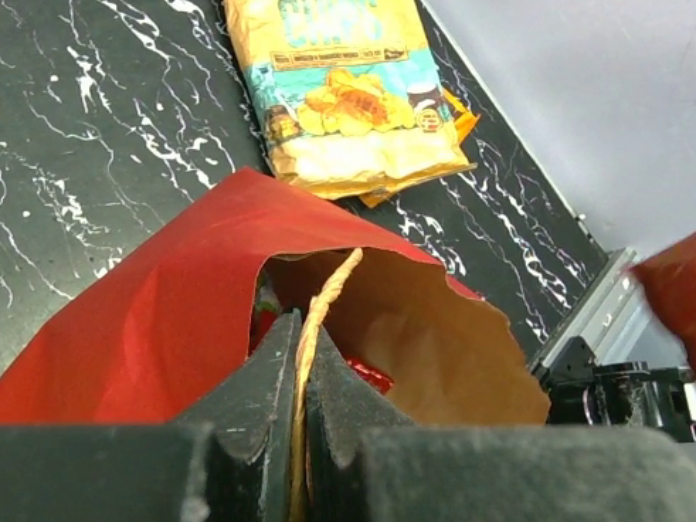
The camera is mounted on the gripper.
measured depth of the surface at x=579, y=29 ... 67.1 cm
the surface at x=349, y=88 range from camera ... 55.7 cm
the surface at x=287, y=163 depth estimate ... 51.1 cm
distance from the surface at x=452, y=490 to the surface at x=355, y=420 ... 5.1 cm
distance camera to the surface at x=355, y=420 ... 8.1 cm
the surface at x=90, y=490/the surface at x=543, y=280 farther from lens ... the surface at x=543, y=280
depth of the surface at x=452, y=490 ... 3.1 cm
